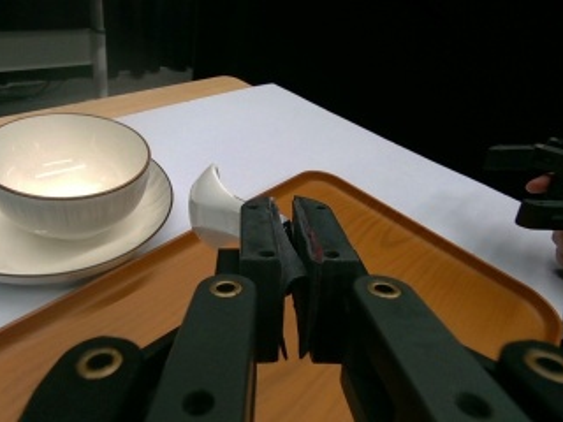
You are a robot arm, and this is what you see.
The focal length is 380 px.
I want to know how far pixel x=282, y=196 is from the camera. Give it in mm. 396 mm
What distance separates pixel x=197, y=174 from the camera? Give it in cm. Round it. 40 cm
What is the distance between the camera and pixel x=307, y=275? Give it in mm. 86 mm
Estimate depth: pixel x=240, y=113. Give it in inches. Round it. 21 in
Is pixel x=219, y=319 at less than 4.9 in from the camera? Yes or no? yes
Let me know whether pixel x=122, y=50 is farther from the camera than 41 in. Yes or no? yes
